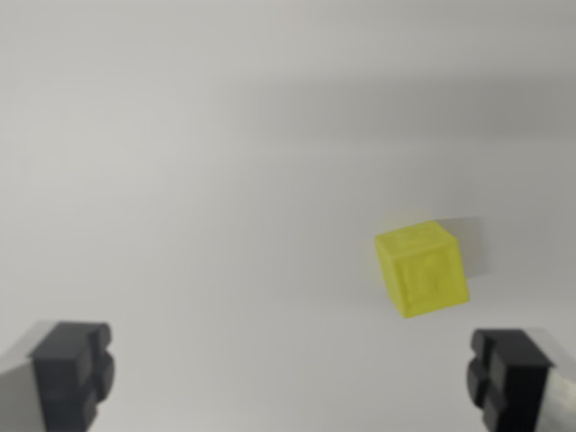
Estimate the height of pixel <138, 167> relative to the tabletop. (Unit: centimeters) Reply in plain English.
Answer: Measured up from the tabletop, pixel <138, 167> is at 0.0 cm.
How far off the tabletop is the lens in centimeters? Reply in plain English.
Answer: The lens's height over the tabletop is 38.1 cm.
